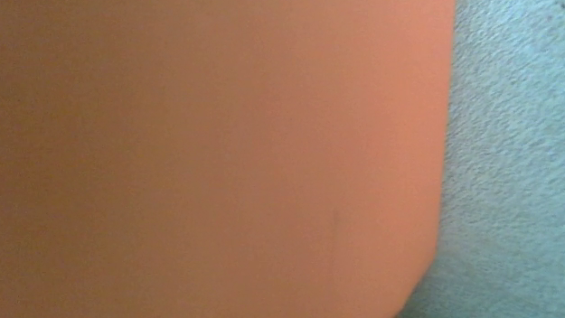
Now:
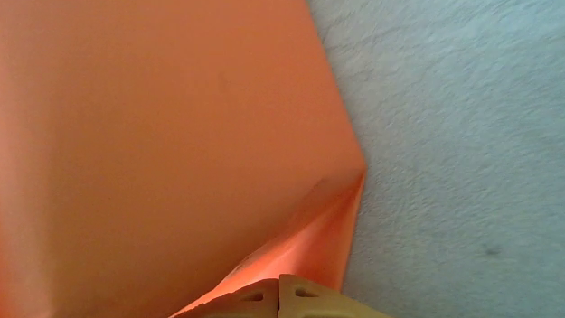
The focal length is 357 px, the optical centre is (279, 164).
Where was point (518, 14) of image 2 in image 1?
out of view
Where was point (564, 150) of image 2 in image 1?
out of view
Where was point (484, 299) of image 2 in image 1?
out of view
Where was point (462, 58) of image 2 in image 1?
out of view
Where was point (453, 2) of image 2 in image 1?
out of view
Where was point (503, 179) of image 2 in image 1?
out of view
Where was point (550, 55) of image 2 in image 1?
out of view
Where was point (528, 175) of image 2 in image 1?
out of view
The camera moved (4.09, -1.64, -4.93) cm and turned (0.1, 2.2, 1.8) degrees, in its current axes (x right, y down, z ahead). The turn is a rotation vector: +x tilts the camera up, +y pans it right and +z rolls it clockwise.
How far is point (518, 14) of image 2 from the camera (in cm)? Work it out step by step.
In image 1: out of view, so can't triangulate
Estimated depth ≈ 6.3 cm
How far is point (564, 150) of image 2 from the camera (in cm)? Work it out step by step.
In image 1: out of view, so can't triangulate
Estimated depth ≈ 6.2 cm
